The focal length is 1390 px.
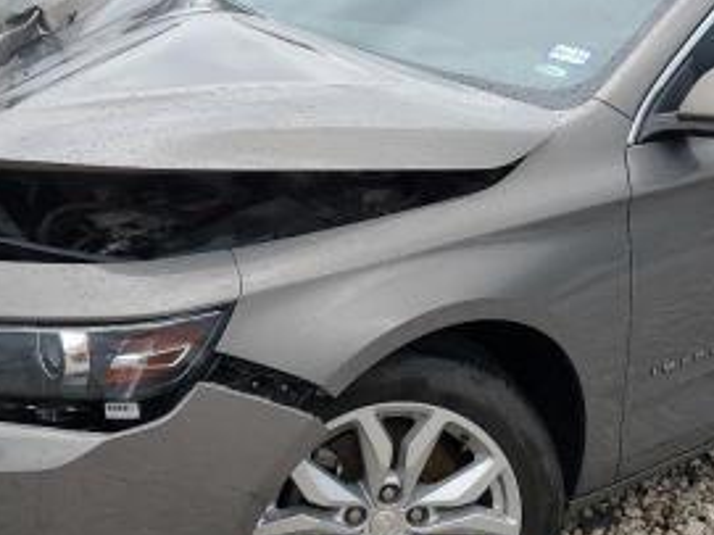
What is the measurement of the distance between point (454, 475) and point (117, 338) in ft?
2.55

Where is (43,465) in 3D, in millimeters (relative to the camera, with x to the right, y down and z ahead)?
(-507, 320, 2297)

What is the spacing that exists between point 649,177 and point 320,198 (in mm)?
742

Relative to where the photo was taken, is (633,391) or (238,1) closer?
(633,391)

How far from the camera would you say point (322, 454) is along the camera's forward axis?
8.62 feet

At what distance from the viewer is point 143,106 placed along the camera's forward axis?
8.67 feet

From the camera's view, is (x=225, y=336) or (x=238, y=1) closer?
(x=225, y=336)

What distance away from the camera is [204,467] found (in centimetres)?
238

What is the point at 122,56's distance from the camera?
2.95m

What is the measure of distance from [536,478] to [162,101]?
1.05 m

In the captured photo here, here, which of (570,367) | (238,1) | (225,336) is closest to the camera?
(225,336)

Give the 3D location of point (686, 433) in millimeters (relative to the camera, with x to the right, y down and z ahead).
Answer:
(758, 382, 3163)

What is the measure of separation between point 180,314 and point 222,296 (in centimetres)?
8

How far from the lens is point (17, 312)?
2.31 metres

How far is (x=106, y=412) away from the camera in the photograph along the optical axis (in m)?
2.32

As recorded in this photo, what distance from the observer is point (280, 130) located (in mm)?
2557

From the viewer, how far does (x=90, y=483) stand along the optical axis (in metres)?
2.32

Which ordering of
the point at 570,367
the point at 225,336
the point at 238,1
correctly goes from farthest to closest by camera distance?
1. the point at 238,1
2. the point at 570,367
3. the point at 225,336

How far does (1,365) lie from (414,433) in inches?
30.9

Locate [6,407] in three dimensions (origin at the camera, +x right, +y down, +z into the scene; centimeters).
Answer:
(-57, 23, 233)

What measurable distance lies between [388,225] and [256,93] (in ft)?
1.29

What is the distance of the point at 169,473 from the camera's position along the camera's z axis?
2362 mm
